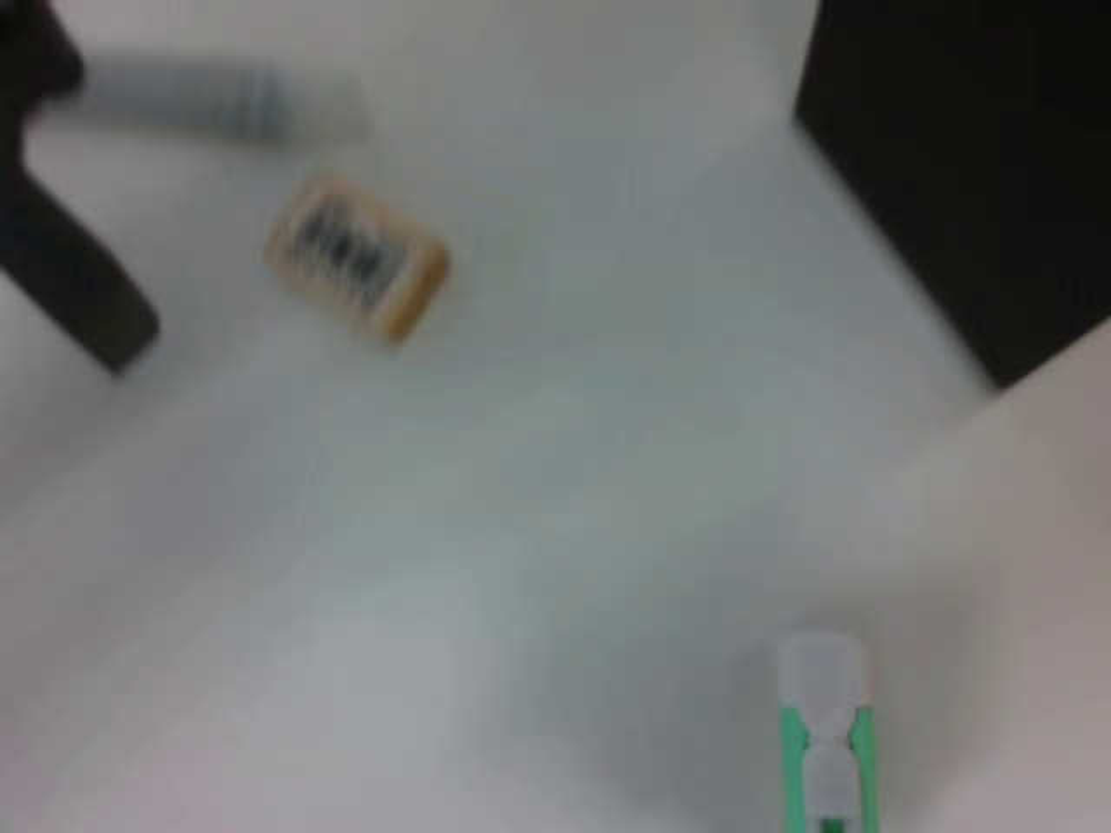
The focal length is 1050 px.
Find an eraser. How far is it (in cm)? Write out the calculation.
Location: (349, 252)
Edge pixels: (283, 211), (429, 302)
Size in pixels = sqrt((429 - 283)**2 + (302 - 211)**2) = 172 px
Actual size ~ 3.5 cm
Depth = focal length * actual size / size in pixels = 1050 * 3.5 / 172 = 21.4 cm
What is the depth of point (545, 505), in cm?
21.4
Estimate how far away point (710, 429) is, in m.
0.21
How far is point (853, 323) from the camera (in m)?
0.21
